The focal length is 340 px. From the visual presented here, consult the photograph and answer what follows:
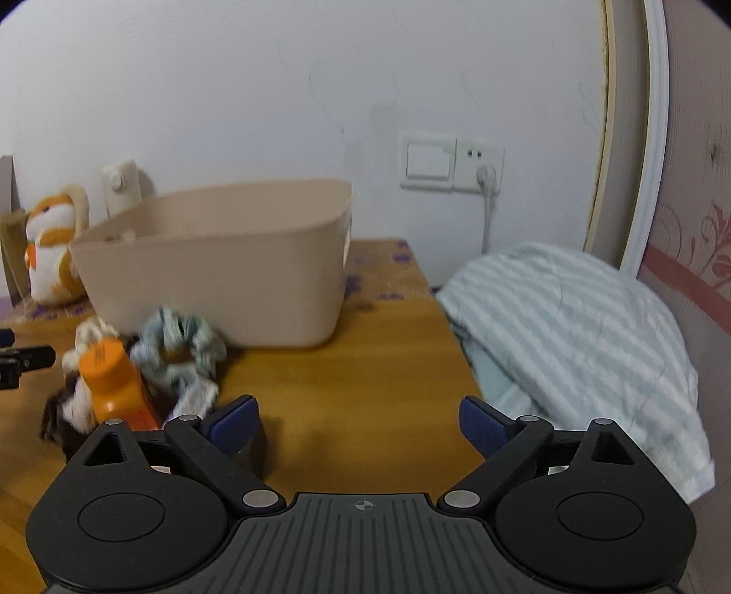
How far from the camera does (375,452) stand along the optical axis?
0.216 m

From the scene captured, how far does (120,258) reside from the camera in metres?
0.235

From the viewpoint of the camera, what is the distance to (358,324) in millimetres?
343

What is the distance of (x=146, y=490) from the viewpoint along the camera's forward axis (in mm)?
52

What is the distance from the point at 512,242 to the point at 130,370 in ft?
1.970

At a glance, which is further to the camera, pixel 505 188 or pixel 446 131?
pixel 505 188

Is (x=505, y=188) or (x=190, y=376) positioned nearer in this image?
(x=190, y=376)

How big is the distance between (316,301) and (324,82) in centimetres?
35.9

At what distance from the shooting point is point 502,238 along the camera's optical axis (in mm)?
567

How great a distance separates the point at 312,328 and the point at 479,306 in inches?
7.67

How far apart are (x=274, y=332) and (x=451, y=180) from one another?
1.266 feet

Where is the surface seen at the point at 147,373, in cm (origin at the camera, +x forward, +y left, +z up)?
(21.2, 15.8, -3.9)

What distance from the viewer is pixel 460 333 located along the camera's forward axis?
37.2 centimetres

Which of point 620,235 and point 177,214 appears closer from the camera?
point 177,214

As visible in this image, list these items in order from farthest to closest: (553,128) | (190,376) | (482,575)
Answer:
(553,128), (190,376), (482,575)

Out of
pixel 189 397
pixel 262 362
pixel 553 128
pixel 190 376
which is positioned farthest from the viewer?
pixel 553 128

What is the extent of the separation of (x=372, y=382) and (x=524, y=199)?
1.504 ft

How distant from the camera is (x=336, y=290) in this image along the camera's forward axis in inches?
11.51

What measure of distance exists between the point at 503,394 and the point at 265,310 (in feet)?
0.801

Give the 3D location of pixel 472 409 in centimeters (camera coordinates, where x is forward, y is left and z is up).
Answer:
(12.1, -4.1, -3.3)

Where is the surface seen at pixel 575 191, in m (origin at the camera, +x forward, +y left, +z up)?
(0.520, -0.400, 0.244)

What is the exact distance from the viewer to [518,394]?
31.8 centimetres

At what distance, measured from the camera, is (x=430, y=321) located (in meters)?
0.348
